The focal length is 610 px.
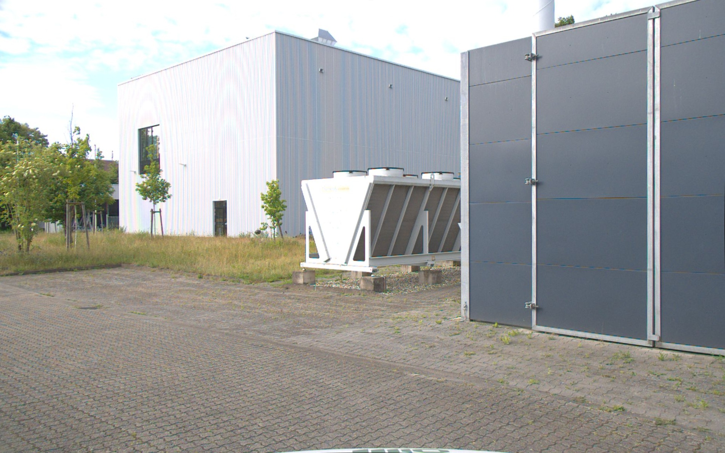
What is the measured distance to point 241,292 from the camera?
14.4 m

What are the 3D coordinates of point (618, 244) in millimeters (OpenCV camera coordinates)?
(2919, 245, 7109)

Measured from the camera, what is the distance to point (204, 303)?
1279 centimetres

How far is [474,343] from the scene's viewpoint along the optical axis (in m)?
7.57

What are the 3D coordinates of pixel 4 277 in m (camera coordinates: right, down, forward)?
(-11.00, 1.58, 18.42)

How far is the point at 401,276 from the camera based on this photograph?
16.5 m

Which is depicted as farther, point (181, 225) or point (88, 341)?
point (181, 225)

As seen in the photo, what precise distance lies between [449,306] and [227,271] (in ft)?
30.2

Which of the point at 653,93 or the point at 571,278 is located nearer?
the point at 653,93

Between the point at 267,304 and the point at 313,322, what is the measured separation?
248 cm

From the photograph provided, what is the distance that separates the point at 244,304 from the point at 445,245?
611 cm

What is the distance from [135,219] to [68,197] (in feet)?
118

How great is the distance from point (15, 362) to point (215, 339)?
247 cm

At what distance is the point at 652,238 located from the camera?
6.92 meters

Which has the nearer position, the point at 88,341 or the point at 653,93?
the point at 653,93

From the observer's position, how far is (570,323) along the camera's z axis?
762cm

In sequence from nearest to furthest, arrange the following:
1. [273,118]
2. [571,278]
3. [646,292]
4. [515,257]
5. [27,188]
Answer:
1. [646,292]
2. [571,278]
3. [515,257]
4. [27,188]
5. [273,118]

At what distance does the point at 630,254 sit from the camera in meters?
7.14

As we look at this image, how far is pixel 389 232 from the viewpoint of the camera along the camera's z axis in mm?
14370

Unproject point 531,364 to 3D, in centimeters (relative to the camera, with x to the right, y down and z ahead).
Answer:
(175, 144, 652)

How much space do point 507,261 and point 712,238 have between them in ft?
8.50

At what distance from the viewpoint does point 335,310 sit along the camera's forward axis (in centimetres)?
1112

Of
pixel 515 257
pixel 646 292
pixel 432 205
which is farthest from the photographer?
pixel 432 205
